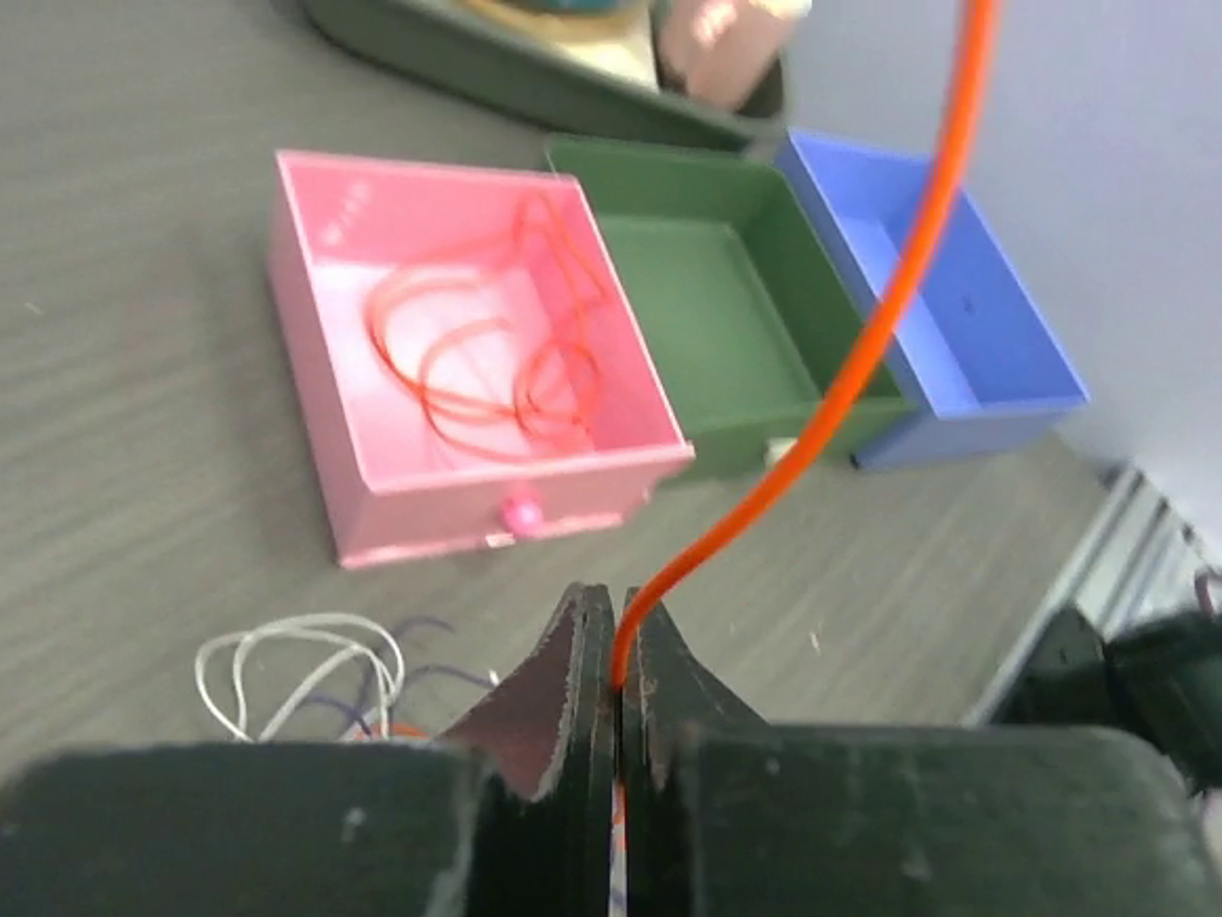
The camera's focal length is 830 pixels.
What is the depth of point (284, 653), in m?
0.330
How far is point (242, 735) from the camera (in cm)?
30.9
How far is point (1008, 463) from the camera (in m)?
0.620
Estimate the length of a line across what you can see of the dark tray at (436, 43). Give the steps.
Real size ≈ 31.2 cm
Edges: (319, 31), (782, 117)
Size in the image = √((782 - 319)² + (117 - 31)²) = 471 px
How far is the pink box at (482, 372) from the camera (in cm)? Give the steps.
Real size ≈ 18.2 cm
Edges: (433, 167), (522, 537)
Size in the image = √((522 - 433)² + (537 - 167)²) = 381 px
Distance = focal length · real size / size in the image = 830 · 18.2 / 381 = 39.6 cm
